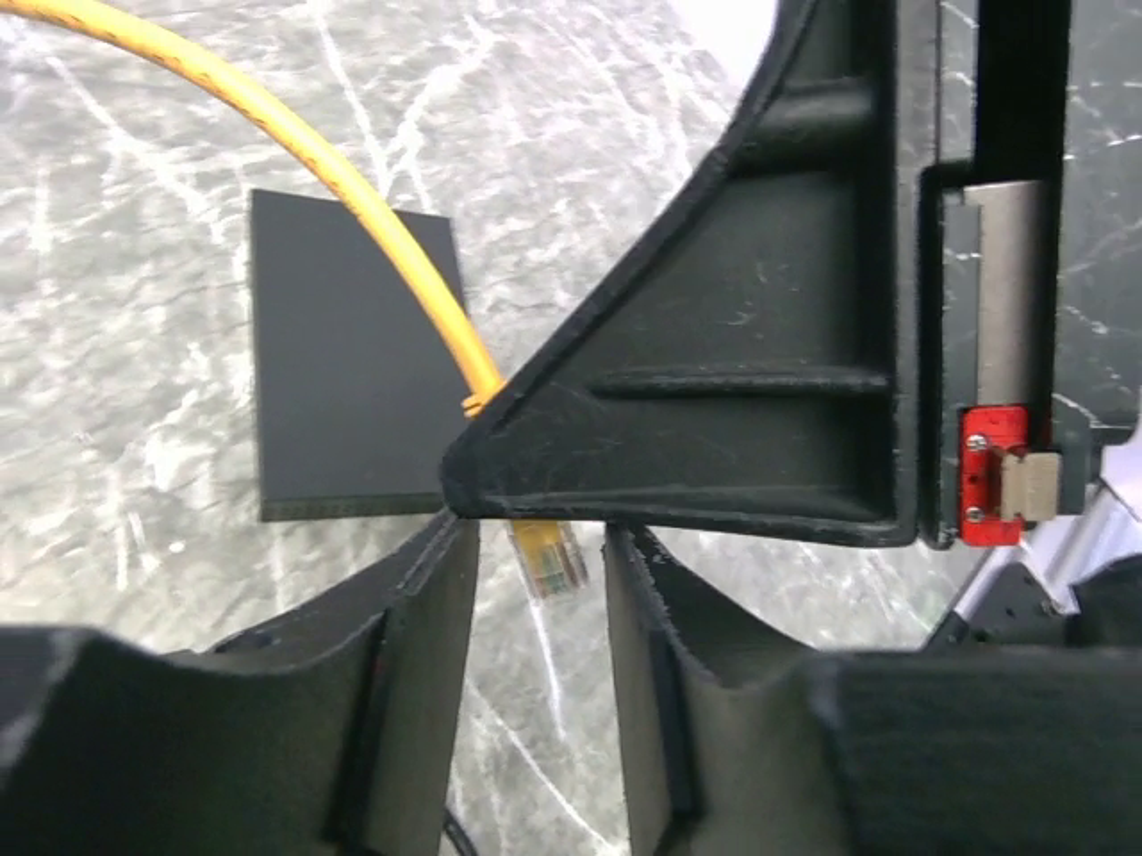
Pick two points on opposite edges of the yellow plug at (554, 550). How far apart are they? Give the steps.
Physical span ≈ 1.1 cm
Edge pixels: (522, 563), (577, 542)
Span in pixels = sqrt((577 - 522)^2 + (563 - 542)^2) = 59 px
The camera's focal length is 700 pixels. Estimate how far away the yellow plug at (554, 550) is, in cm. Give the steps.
Depth = focal length * physical span / span in pixels = 700 * 1.1 / 59 = 13.1 cm
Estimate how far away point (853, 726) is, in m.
0.031
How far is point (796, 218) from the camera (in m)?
0.107
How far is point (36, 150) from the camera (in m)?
0.316
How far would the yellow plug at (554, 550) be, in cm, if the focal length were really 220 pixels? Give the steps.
Depth = focal length * physical span / span in pixels = 220 * 1.1 / 59 = 4.1 cm
